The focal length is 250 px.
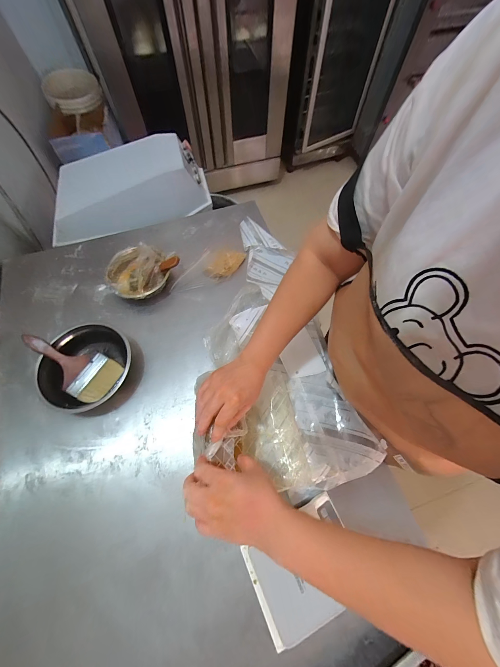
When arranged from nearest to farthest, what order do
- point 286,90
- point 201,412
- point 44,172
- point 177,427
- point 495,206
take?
1. point 495,206
2. point 201,412
3. point 177,427
4. point 44,172
5. point 286,90

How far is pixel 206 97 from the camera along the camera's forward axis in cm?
135.8

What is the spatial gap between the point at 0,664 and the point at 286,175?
8.232 ft

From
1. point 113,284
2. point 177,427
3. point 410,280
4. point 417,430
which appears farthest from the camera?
point 113,284

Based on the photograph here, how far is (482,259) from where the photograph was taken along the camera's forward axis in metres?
0.18

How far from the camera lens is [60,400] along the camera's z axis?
1.699 ft

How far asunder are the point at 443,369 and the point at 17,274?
95.9cm

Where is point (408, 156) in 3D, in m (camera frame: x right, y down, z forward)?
(0.136, -0.152, 0.211)

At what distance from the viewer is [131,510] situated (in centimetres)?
47.9

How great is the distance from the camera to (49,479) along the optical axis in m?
0.50

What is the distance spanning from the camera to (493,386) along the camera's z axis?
18.8 cm

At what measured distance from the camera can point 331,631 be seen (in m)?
0.41

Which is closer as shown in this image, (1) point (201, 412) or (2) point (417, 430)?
(2) point (417, 430)

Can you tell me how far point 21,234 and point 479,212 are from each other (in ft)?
4.02

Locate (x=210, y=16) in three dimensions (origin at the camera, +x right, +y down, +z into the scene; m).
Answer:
(-0.165, -1.312, 1.017)

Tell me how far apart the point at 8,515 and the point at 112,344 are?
0.38 metres

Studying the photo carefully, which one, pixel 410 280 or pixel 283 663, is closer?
pixel 410 280

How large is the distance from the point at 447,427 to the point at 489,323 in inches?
3.99

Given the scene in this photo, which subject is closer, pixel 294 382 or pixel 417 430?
pixel 417 430

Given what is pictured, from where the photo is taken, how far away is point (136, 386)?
573 mm

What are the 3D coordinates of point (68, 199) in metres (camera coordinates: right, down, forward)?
(-0.730, -0.538, 0.990)

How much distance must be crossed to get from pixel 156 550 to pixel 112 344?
17.24 inches

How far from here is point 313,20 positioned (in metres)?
1.25
